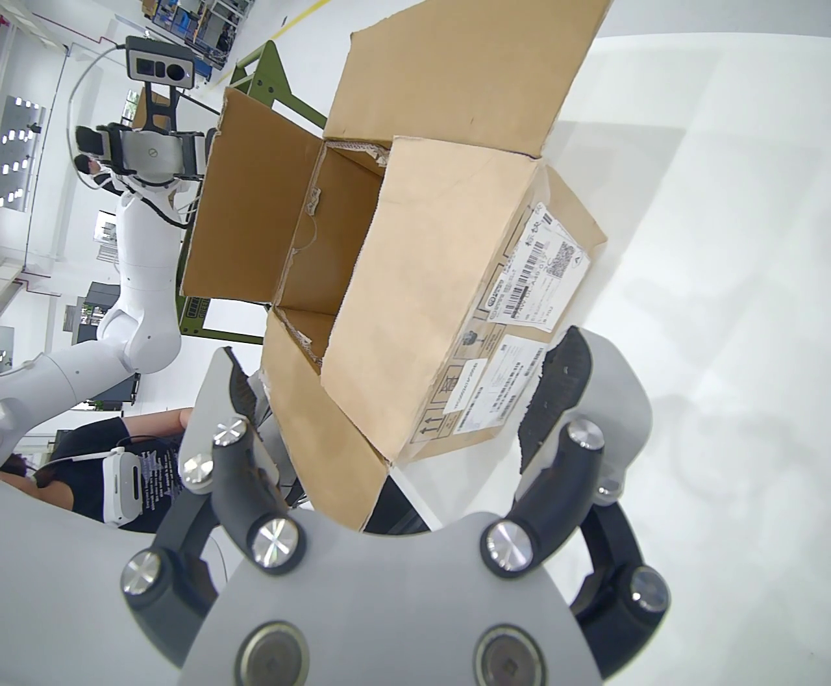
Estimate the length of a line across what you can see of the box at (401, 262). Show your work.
Physical size: about 42.6 cm
Opposite edges: (187, 259), (587, 265)
Size in pixels = sqrt((587 - 187)^2 + (265 - 259)^2) = 400 px
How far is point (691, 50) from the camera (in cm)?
23.9
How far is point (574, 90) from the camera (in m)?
0.321
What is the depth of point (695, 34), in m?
0.237
